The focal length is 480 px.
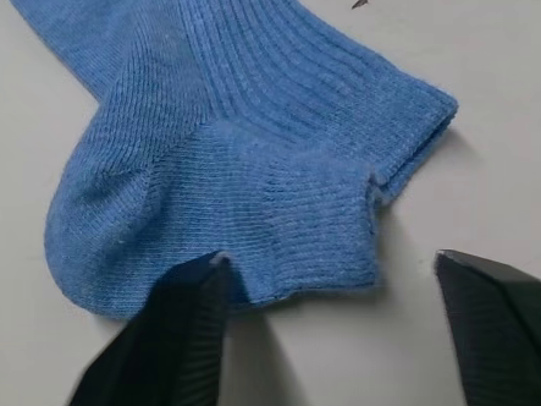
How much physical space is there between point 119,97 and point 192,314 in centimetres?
6.9

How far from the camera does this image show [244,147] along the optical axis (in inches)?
4.69

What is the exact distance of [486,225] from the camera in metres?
0.106

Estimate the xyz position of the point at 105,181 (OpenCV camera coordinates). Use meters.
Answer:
(-0.038, -0.005, 0.111)

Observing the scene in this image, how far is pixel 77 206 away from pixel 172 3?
0.079 meters

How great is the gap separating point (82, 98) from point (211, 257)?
0.259 feet

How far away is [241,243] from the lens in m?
0.111

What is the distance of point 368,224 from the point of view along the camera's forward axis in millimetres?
100

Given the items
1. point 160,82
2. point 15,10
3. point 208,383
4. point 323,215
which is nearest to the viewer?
point 208,383

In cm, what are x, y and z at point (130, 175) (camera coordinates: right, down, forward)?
(-3.3, -0.6, 11.3)

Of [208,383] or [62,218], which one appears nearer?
[208,383]

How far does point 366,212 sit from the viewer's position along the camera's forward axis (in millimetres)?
101

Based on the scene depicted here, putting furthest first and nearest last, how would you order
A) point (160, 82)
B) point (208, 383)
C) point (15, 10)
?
point (15, 10) > point (160, 82) > point (208, 383)

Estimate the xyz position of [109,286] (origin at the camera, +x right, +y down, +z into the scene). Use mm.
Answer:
(-37, 19, 109)

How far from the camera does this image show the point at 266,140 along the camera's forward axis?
0.122 m

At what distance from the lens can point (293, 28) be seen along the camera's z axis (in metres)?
0.137

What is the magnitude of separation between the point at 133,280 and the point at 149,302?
3.4cm

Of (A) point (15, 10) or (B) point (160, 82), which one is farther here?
(A) point (15, 10)

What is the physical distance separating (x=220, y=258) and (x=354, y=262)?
28mm

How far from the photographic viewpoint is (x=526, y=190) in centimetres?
10.9

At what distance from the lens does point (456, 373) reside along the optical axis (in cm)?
9.3

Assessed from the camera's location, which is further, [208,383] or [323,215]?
[323,215]
